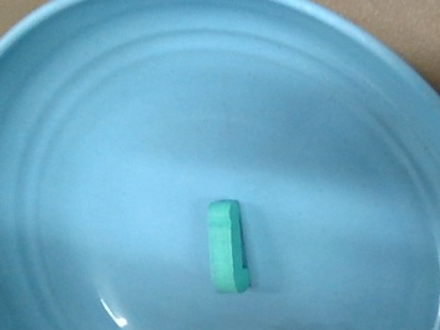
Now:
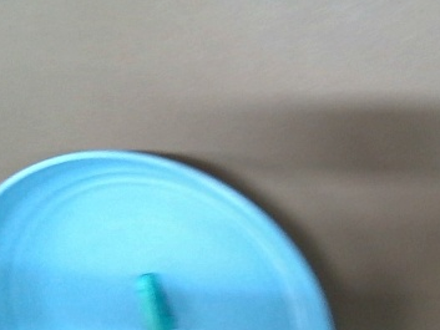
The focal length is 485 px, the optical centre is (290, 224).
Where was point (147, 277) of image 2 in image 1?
[226, 205]
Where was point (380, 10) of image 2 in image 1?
out of view
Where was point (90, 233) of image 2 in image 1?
[150, 127]
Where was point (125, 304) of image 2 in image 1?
[185, 241]
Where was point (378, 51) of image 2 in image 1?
out of view
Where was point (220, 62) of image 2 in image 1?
out of view
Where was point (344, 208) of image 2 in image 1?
out of view
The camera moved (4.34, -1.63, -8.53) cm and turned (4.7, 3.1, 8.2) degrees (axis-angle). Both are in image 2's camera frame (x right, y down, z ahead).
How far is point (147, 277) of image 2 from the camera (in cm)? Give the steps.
Same point in image 1: (226, 205)
Lens distortion: small
Without the rotation = (226, 205) rotated by (-4.7, -3.1, -8.2) degrees = (200, 256)
Disparity in x = 200 - 147 = 53 px
Pixels from centre = 200 - 290 = -90 px
Depth = (focal length × move right - pixels from centre × move ahead) / disparity = (485 × 4.34 - (-90) × (-8.53)) / 53 = (2104.9 - 767.7) / 53 = 1337.2 / 53 = 25.2 cm
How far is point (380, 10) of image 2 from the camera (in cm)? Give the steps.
Same point in image 1: out of view, so can't triangulate
Estimated depth ≈ 19.8 cm
